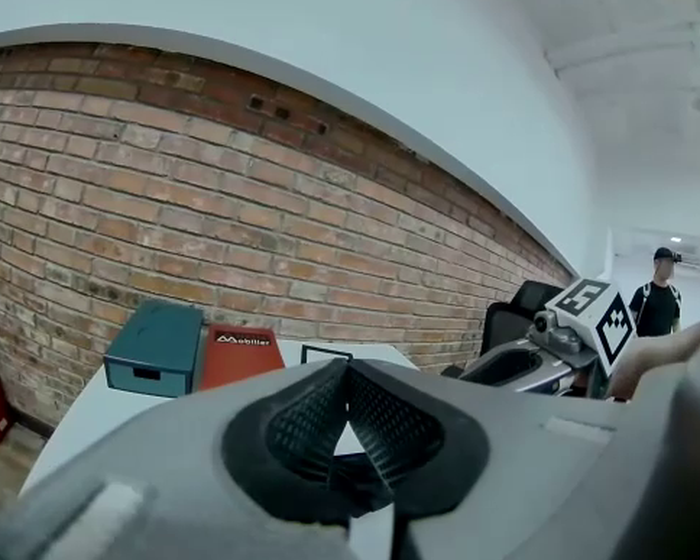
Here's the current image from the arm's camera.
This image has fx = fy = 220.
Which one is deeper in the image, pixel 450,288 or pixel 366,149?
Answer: pixel 450,288
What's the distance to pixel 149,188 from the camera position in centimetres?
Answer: 39.0
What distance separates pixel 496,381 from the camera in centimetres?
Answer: 22.9
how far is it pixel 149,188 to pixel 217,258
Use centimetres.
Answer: 25.3
